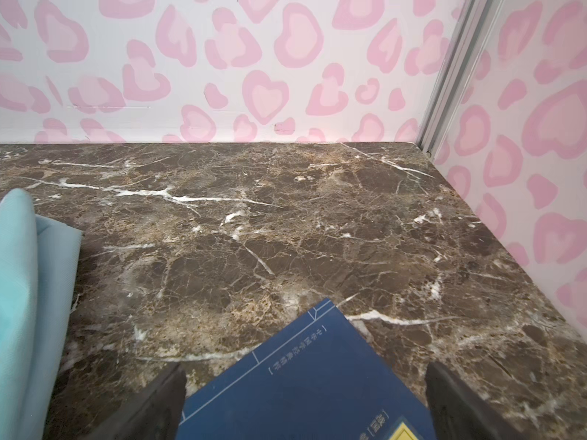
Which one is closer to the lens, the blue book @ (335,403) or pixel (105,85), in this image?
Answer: the blue book @ (335,403)
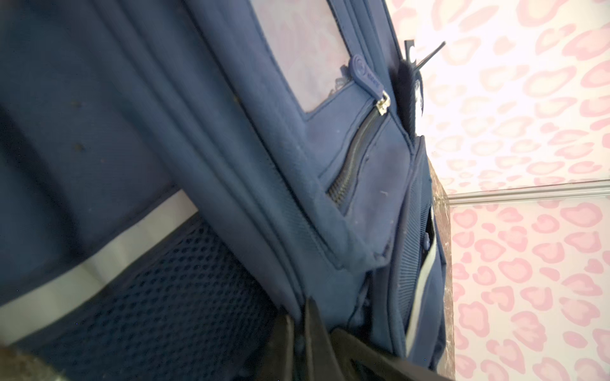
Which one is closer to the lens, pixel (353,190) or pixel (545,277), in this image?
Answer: pixel (353,190)
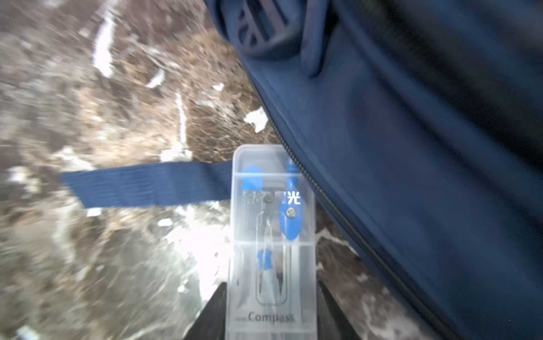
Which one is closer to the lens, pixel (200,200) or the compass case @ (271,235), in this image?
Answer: the compass case @ (271,235)
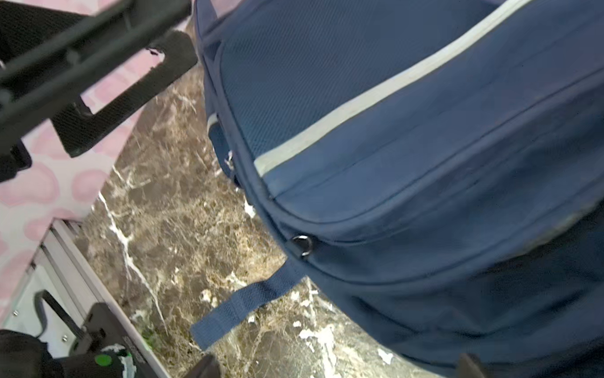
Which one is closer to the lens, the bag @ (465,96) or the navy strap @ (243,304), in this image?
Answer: the bag
